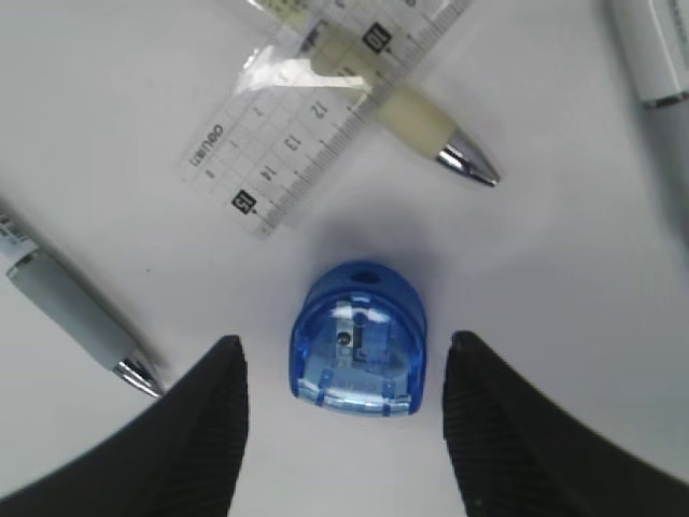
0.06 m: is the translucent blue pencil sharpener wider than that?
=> no
